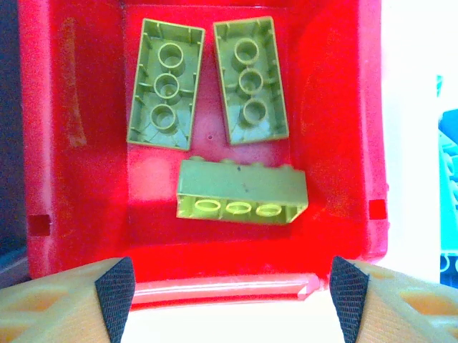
Physically, the longer green brick seen at (223, 191) is about 6.2 centimetres in length.
